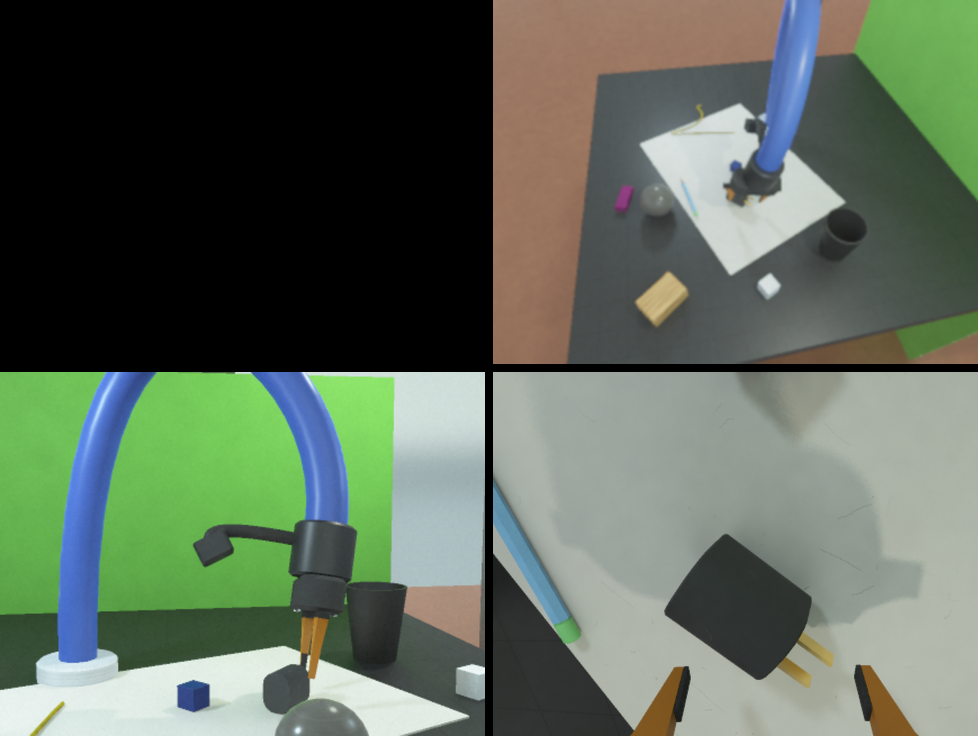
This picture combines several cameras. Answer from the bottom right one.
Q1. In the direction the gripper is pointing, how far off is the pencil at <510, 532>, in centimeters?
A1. 5 centimeters along the approach axis.

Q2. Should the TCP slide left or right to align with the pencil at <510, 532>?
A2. The answer is left.

